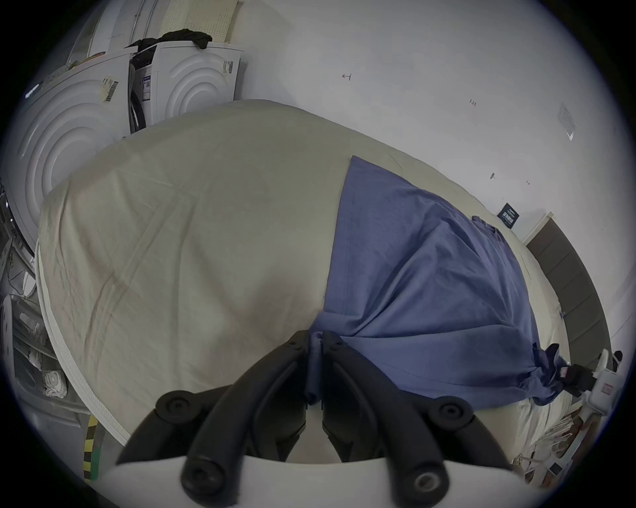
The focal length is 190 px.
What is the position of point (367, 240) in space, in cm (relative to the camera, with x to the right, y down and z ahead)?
(6.3, -1.8, 23.6)

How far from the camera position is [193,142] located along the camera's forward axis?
0.304 m

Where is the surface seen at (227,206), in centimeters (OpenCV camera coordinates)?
(-11.4, -6.0, 21.2)

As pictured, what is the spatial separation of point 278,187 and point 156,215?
17.5 cm

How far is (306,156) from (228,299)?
328mm

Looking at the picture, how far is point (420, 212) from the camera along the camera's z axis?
1.038 feet

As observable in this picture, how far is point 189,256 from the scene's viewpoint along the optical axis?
0.159 metres

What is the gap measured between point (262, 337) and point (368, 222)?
0.673 feet

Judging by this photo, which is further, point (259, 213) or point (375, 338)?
point (259, 213)

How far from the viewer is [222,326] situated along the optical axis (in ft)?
0.431

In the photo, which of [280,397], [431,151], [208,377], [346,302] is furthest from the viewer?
[431,151]

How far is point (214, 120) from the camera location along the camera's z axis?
41.8 centimetres

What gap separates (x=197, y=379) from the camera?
0.100 m

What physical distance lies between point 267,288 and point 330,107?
1046 millimetres

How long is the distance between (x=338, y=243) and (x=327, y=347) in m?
0.148

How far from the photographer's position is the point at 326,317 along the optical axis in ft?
0.523

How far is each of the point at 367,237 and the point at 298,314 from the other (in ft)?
0.452

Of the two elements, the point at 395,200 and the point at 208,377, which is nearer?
the point at 208,377

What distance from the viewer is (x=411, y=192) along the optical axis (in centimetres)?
36.0

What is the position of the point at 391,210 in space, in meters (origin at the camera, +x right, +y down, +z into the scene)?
(0.122, -0.076, 0.297)

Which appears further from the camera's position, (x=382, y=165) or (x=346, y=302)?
(x=382, y=165)

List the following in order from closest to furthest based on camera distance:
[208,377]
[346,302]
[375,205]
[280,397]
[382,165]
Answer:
[280,397] → [208,377] → [346,302] → [375,205] → [382,165]

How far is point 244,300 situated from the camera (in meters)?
0.151
